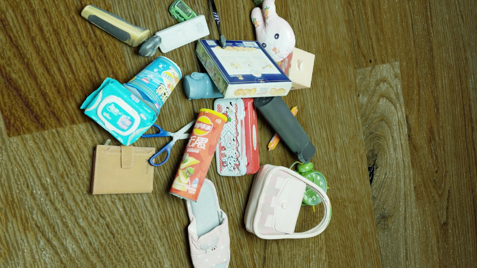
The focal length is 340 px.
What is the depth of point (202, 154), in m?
0.77
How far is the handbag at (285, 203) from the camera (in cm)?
92.7
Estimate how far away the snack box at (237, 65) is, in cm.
83.3
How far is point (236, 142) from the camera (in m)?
0.85
